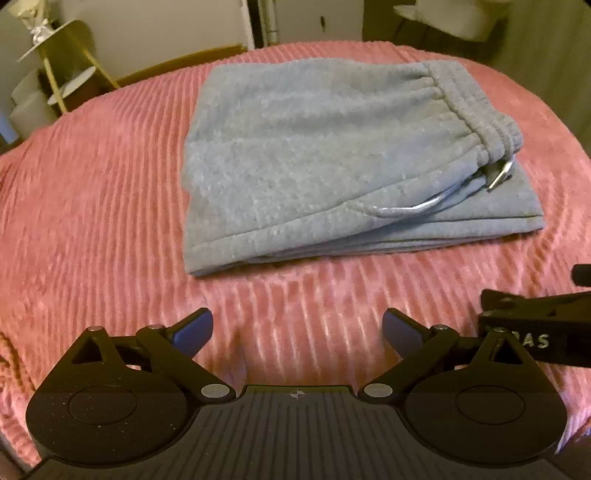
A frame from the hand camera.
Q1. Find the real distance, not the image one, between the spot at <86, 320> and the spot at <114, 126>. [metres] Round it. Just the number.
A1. 0.27

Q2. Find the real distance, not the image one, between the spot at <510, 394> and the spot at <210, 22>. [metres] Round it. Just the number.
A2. 1.87

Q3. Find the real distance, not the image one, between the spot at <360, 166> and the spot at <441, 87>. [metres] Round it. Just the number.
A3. 0.14

